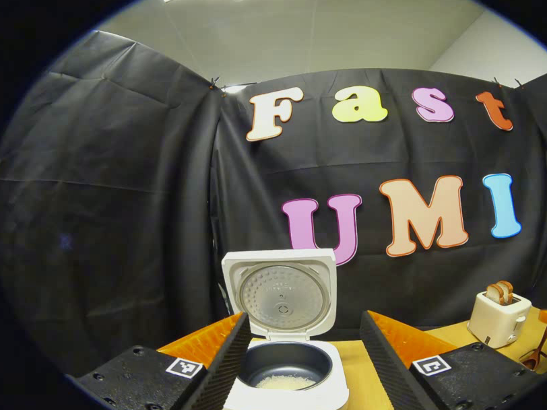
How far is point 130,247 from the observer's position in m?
0.514

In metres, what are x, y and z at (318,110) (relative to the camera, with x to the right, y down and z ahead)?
(0.179, -0.463, 0.822)

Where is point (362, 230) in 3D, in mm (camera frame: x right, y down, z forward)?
(302, 98, 688)

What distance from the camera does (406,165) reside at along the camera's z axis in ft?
2.127

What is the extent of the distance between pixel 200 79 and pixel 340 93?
693 mm

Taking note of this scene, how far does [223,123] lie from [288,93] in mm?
347

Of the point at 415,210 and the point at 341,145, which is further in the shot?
the point at 341,145

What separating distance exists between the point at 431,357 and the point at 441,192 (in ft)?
2.486

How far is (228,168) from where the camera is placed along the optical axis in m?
0.895

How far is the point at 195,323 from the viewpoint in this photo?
2.136 ft

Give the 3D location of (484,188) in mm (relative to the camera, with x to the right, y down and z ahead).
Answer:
(769, -89, 511)

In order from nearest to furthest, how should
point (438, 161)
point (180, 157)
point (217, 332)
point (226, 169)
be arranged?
point (217, 332), point (438, 161), point (180, 157), point (226, 169)

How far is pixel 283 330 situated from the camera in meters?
0.429

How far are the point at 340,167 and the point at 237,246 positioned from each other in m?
0.521

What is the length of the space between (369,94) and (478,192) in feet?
2.060

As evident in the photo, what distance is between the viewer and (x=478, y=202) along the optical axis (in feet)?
1.705

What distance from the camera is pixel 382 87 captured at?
2.344ft

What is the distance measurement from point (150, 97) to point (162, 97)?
66 millimetres

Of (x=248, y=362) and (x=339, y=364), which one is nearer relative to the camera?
(x=339, y=364)

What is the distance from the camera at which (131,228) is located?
0.531m

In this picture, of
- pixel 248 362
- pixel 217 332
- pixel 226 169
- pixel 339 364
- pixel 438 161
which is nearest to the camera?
pixel 217 332

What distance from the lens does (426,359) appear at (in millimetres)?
52

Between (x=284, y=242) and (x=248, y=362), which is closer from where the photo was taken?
(x=248, y=362)
